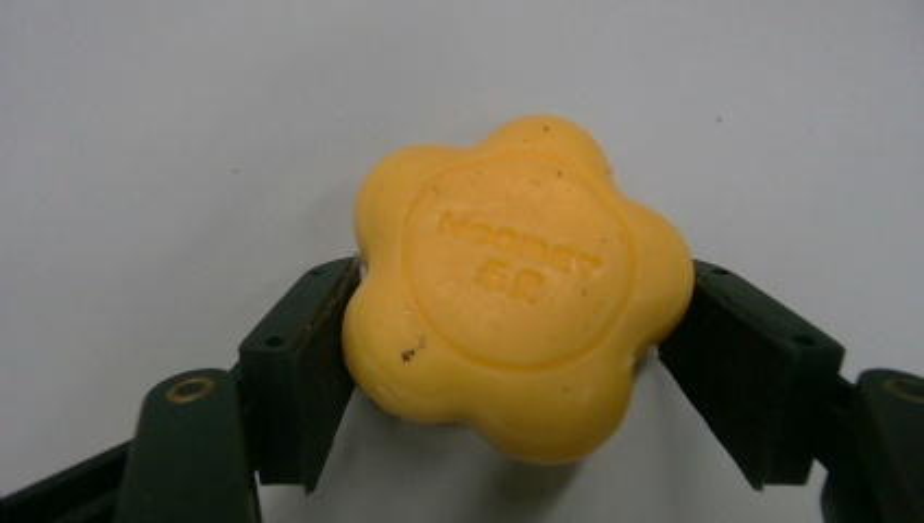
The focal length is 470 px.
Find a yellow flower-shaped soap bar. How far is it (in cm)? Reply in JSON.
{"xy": [528, 284], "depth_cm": 7.0}
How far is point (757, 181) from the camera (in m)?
0.128
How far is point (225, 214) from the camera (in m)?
0.119
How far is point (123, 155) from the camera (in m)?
0.123
